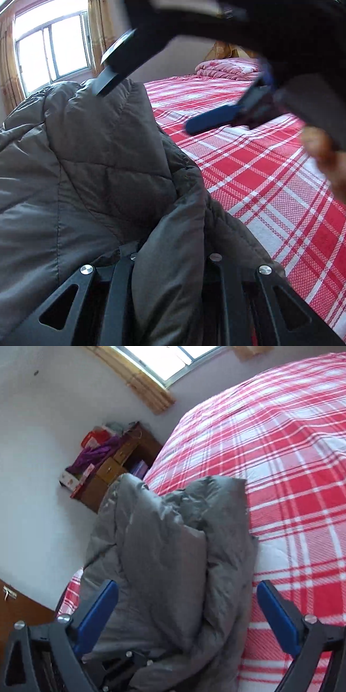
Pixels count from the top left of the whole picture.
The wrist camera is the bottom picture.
Point [231, 405] is how far from the wooden cabinet at [115, 469]?
Answer:
It's about 4.3 ft.
Could you check which is nearer to the camera, the wooden cabinet at [115, 469] or point [231, 405]?
Answer:
Point [231, 405], I think.
Guess how far point [73, 539] is from the lens.
Answer:
I'd estimate 5.6 ft.
Tell me which of point [308, 545] and point [66, 507] is more distant from the lens.
Answer:
Point [66, 507].
camera distance: point [106, 413] less than point [63, 508]? Yes or no?
Answer:
no
